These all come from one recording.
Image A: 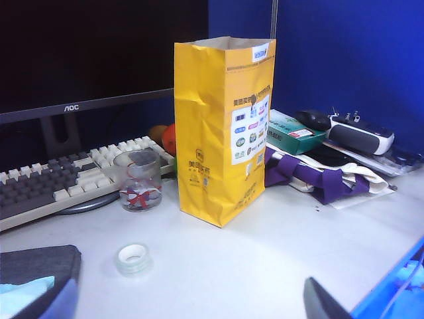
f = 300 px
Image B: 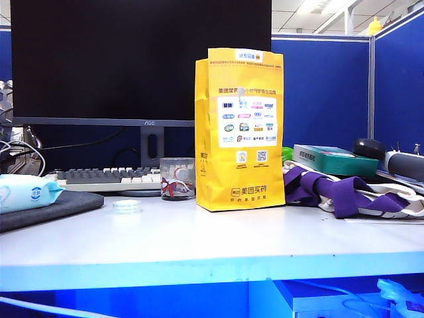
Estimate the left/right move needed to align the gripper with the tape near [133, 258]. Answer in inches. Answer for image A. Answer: Probably 4.4 in left.
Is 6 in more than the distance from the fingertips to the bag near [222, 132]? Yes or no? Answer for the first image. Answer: no
